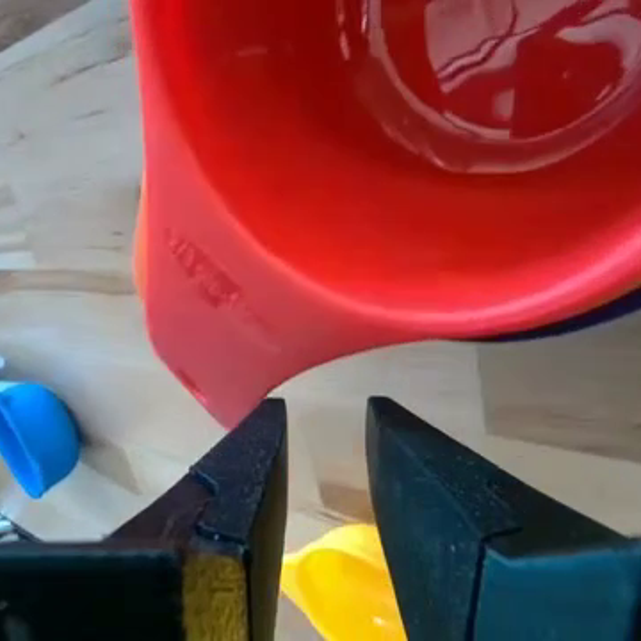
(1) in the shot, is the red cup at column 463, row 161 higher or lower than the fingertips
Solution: higher
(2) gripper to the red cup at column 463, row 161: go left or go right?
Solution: right
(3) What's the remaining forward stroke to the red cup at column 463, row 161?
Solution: ~15 mm
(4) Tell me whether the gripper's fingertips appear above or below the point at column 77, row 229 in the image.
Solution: below
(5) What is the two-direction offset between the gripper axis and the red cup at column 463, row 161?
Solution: 24 mm to the right / 46 mm up
